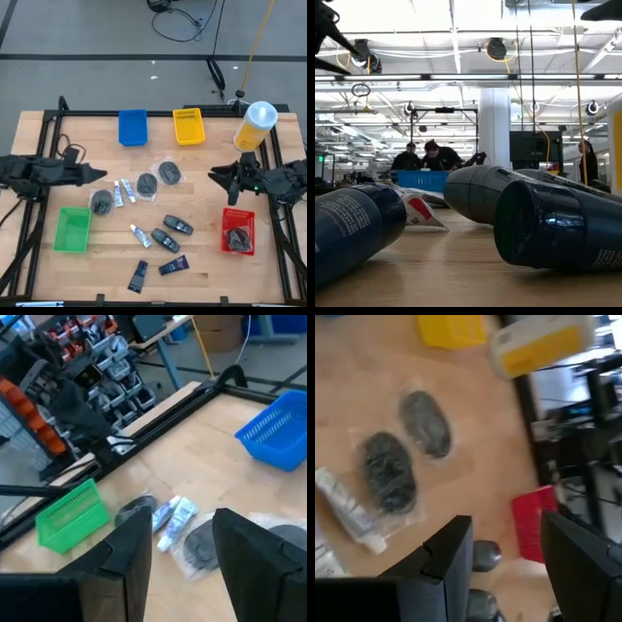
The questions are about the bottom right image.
### Compute the real length of the discs at <387, 472>. Give it in centimeters. Roughly is fine.
9

### So how far away from us is the discs at <387, 472> in this picture (centimeters)? Roughly is fine.
31

